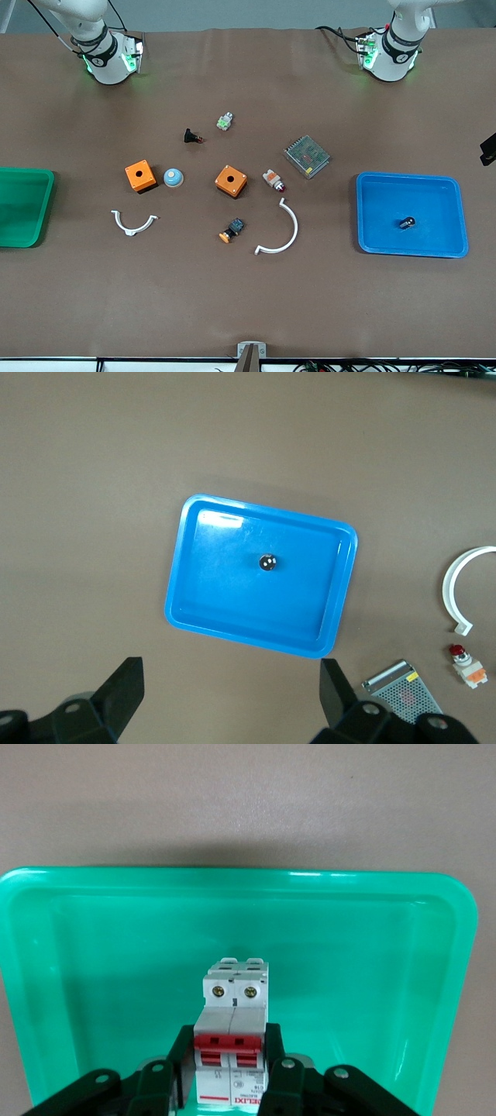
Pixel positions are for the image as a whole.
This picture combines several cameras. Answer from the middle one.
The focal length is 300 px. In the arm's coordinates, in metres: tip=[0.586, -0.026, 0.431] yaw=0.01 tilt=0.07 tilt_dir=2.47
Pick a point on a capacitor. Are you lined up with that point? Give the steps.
Capacitor: at (268, 562)
Where the gripper would land: (258, 582)
Gap right in the picture ≈ 0.020 m
Gap up in the picture ≈ 0.043 m
Picture right, in the arm's axes = (cos(yaw), sin(yaw)) = (cos(0.01), sin(0.01)) = (1.000, 0.010)
Picture up, in the arm's axes = (-sin(yaw), cos(yaw)) = (-0.010, 1.000)
Move = gap right × picture right + gap up × picture up = 0.020 × (1.000, 0.010) + 0.043 × (-0.010, 1.000) = (0.020, 0.043) m
Target = tip + move = (0.586, -0.026) + (0.020, 0.043) = (0.606, 0.017) m
Distance to move = √(0.020² + 0.043²) = 0.047 m
Lined up (within 0.02 m)? 0.047 ≥ 0.02, so no
